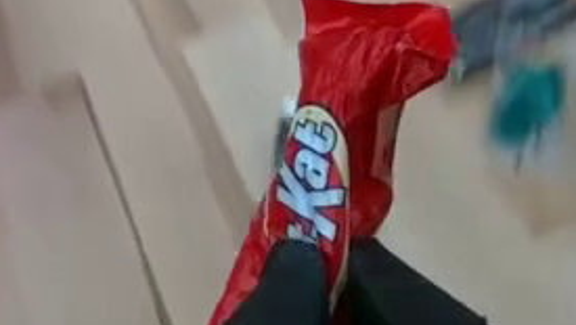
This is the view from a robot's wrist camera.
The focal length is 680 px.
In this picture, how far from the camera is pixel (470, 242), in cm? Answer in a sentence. The range from the camera to pixel (470, 242) is 24.9 centimetres.
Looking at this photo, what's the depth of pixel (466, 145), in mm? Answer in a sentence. In this image, the depth of pixel (466, 145) is roughly 271 millimetres.
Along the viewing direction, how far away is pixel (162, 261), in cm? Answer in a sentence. Seen from the camera, pixel (162, 261) lies at a depth of 24.4 centimetres.
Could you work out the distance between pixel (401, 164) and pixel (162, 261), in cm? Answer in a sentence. The distance separating pixel (401, 164) and pixel (162, 261) is roughly 9.8 centimetres.
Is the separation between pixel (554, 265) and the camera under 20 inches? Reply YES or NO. YES
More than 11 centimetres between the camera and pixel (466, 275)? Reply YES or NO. YES
